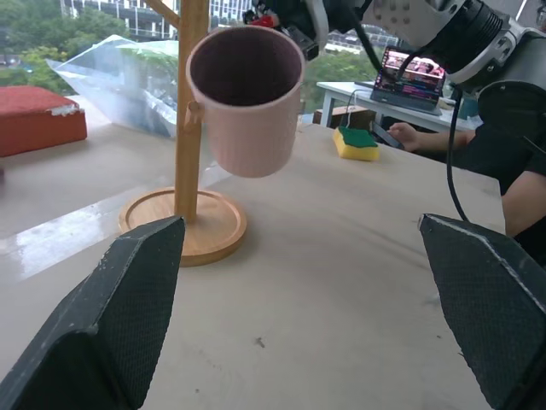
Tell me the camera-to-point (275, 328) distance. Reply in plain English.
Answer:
24.4 centimetres or so.
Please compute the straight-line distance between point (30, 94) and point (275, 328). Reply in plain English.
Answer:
Just about 47.9 centimetres.
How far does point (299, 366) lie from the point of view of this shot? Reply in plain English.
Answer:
Roughly 21.9 centimetres.
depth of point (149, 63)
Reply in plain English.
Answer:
Approximately 49.3 centimetres.
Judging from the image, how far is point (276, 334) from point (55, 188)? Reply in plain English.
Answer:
About 28.8 centimetres, straight-line.
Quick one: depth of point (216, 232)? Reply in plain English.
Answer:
The camera is 32.2 centimetres from point (216, 232).
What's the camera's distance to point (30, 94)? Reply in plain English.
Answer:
Close to 46.8 centimetres.
